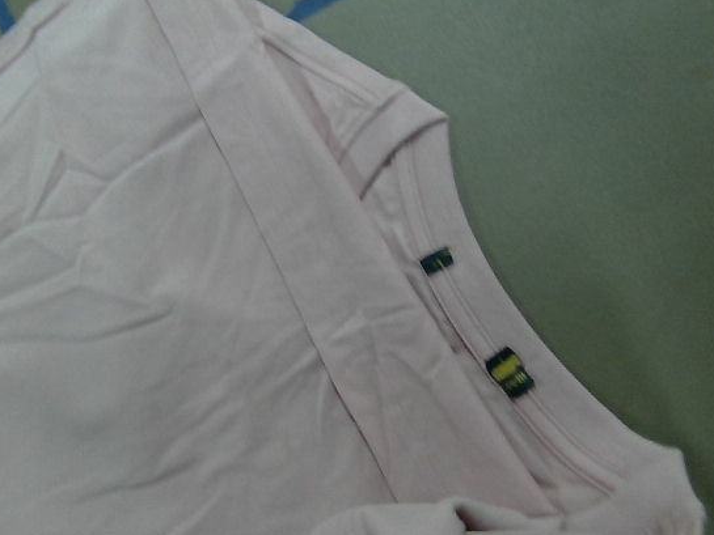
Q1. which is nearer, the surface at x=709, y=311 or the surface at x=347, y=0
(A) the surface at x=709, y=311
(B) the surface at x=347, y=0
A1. A

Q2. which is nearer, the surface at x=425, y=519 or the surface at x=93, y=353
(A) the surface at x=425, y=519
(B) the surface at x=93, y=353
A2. A

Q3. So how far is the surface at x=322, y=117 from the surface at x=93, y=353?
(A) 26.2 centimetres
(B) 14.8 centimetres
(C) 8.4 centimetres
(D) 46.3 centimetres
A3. B

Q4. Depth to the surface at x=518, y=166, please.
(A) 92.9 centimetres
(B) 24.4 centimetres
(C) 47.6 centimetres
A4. B

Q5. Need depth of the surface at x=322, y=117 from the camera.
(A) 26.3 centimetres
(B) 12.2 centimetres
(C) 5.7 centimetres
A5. A

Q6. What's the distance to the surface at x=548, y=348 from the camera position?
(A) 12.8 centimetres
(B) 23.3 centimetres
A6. B

